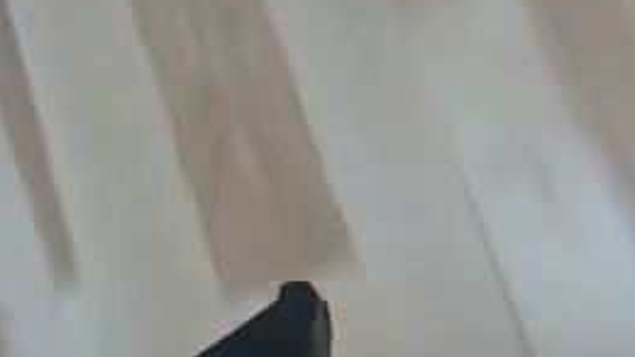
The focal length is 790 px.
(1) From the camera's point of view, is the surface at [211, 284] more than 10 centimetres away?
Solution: yes
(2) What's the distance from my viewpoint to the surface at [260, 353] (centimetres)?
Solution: 8.6 centimetres
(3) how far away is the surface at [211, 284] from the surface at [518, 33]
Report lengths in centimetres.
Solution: 13.3 centimetres
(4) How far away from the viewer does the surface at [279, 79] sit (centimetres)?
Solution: 27.7 centimetres
